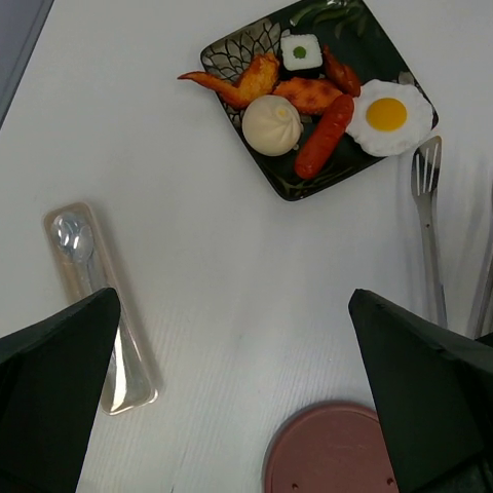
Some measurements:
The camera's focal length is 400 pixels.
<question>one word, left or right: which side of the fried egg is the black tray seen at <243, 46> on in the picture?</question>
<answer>left</answer>
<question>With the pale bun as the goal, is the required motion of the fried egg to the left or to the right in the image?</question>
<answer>left</answer>
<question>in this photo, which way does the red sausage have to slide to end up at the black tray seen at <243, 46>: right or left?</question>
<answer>left</answer>
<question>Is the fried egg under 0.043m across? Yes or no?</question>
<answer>no</answer>
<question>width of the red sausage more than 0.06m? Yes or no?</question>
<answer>no</answer>
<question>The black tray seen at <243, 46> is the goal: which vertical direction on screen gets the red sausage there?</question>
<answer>up</answer>
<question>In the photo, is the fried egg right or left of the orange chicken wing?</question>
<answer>right</answer>
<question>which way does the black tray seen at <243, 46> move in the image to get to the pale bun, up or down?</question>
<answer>down</answer>
